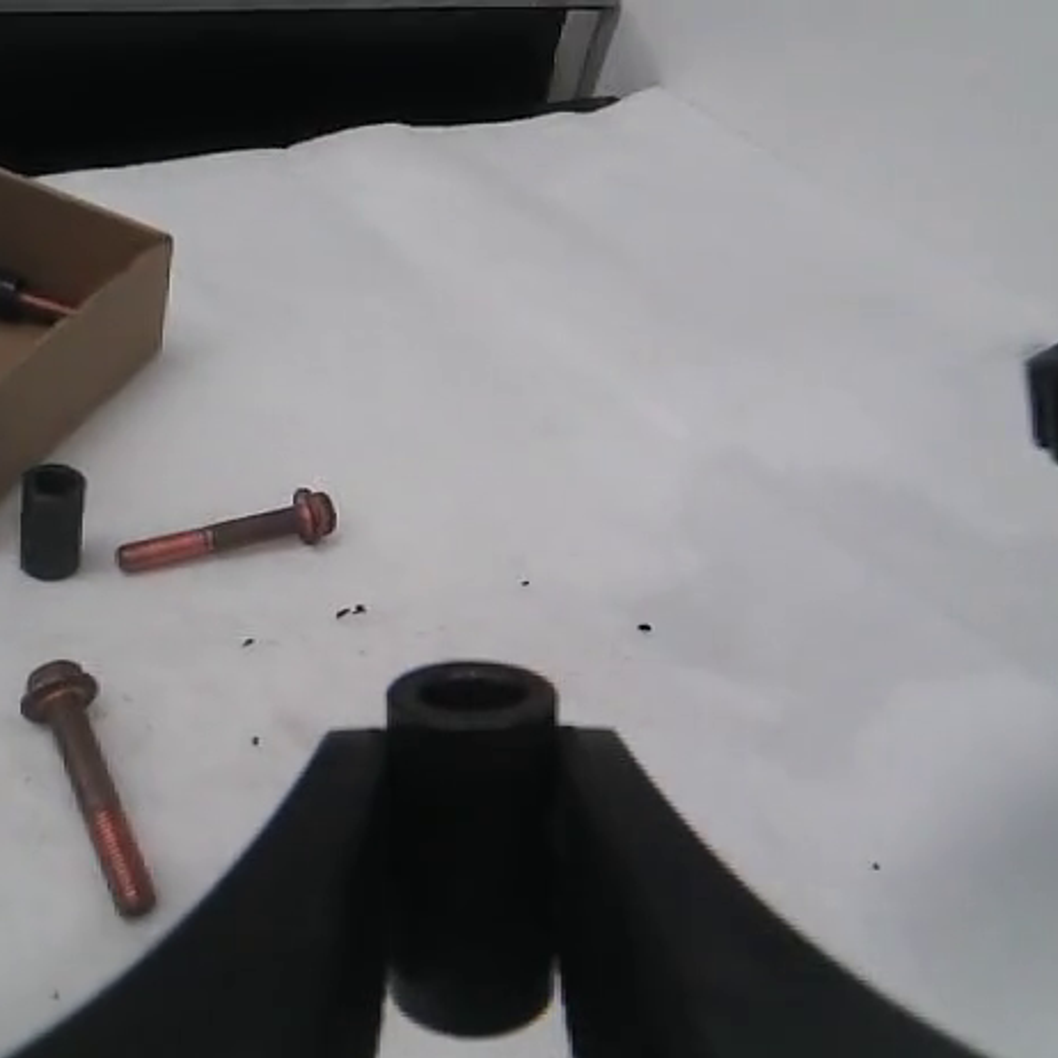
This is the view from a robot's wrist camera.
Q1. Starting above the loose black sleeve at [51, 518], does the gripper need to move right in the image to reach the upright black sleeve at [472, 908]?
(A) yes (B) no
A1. A

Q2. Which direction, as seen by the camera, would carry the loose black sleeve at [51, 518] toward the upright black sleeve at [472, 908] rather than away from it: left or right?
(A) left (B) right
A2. B

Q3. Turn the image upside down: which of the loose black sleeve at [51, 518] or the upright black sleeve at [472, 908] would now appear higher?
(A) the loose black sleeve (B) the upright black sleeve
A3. B

